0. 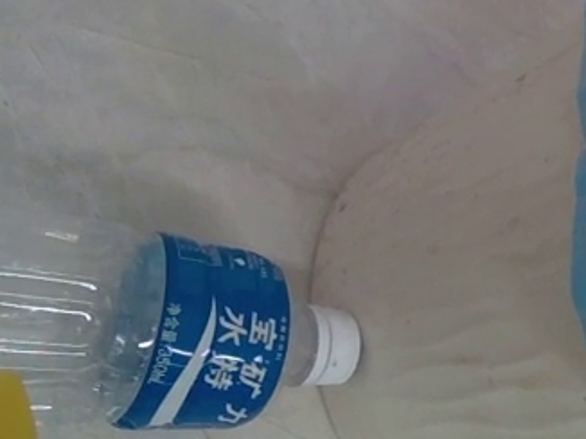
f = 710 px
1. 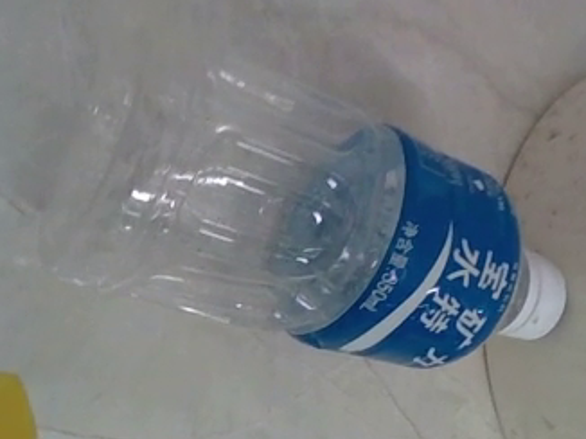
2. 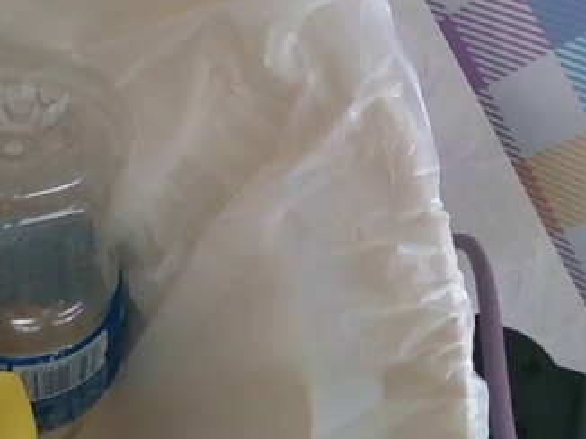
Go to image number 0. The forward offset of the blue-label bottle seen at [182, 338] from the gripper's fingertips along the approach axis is 0.105 m.
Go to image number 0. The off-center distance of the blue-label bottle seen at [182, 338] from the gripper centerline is 0.062 m left.
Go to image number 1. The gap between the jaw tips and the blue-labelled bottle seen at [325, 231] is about 0.099 m.
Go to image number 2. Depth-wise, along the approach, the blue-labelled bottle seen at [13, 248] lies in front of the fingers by 0.097 m.
